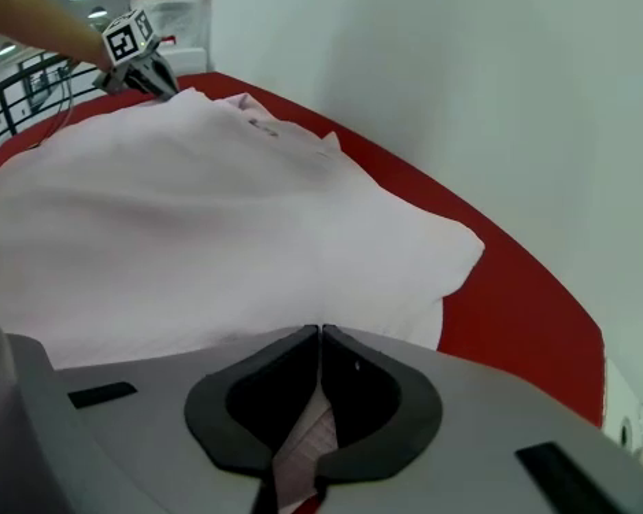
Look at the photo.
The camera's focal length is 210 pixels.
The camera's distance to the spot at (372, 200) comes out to 16.8 cm.
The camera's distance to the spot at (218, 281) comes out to 10.9 cm.
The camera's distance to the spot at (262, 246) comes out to 12.9 cm.
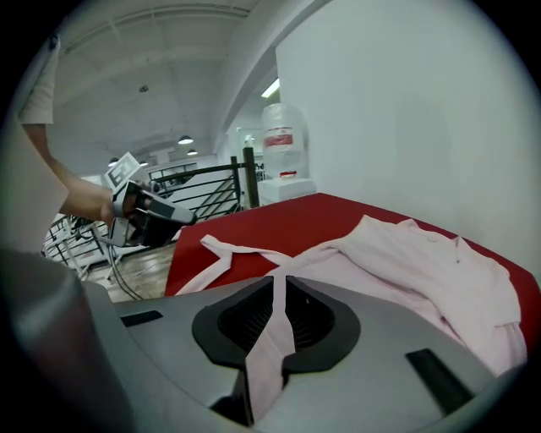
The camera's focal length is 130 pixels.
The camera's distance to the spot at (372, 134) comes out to 43.0 cm.
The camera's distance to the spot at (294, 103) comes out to 75.0 cm.
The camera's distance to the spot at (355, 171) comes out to 56.0 cm.
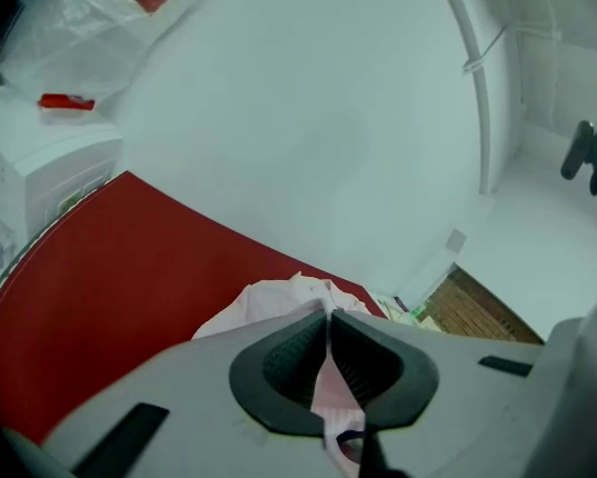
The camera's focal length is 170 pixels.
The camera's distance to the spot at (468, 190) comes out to 90.7 cm.
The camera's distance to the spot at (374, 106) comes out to 41.2 cm.
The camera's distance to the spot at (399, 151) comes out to 53.9 cm.
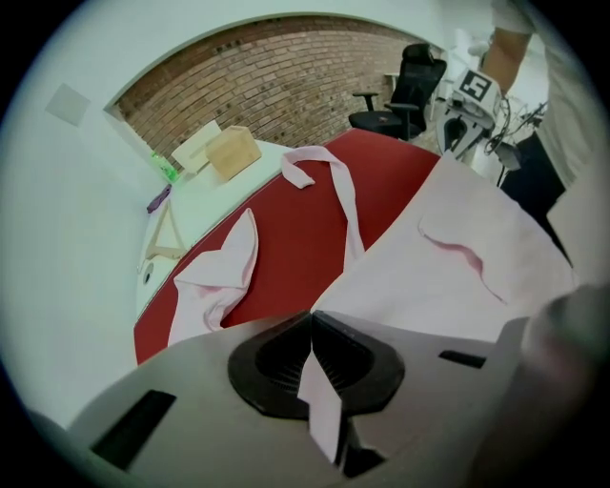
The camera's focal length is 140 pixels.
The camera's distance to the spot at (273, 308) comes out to 15.0 cm.
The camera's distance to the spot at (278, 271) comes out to 17.0 cm.
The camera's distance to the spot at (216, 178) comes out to 36.2 cm.
